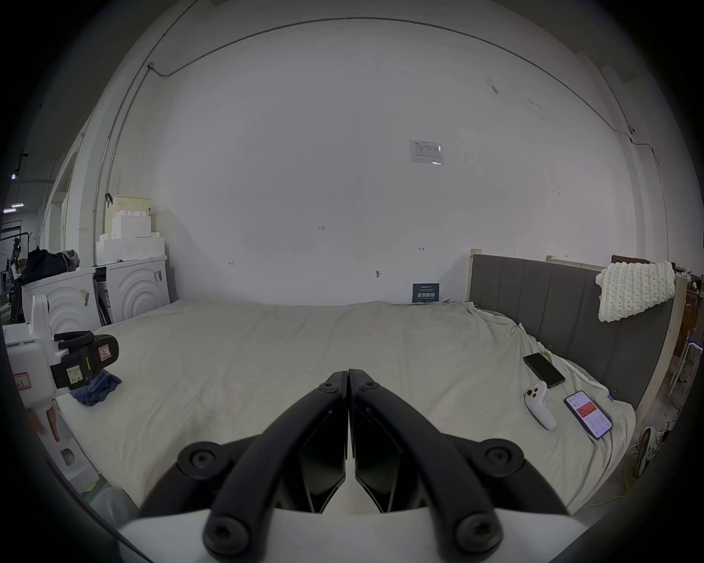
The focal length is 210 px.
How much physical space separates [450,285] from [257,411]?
124.0 centimetres

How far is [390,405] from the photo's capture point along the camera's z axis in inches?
2.75

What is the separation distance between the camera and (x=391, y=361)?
1.923 ft

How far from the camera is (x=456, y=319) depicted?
86.5 cm

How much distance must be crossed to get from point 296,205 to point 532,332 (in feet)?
4.475

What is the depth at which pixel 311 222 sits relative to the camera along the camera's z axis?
121.4cm

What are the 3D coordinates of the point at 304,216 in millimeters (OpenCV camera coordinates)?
(-292, -397, 1209)

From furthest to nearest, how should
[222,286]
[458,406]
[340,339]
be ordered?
[222,286] > [340,339] > [458,406]

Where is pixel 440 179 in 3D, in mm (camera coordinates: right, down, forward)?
(556, -650, 1140)

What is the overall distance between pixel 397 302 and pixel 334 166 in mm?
931

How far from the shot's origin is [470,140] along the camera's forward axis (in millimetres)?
1072

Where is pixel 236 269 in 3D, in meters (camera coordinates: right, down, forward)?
(-0.787, -0.087, 1.275)

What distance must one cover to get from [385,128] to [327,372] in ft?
4.517

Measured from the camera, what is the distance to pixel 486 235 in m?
1.186

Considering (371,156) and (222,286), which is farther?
(222,286)

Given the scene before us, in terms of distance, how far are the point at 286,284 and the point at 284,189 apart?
0.607m

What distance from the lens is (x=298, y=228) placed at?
4.009 feet

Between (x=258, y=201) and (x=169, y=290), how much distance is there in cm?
102.9

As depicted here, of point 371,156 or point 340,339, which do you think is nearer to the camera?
point 340,339

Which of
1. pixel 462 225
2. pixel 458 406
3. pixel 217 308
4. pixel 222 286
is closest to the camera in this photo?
pixel 458 406

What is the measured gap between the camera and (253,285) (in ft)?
4.224

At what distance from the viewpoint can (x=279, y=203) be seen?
1.198m

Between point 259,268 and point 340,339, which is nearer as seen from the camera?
point 340,339
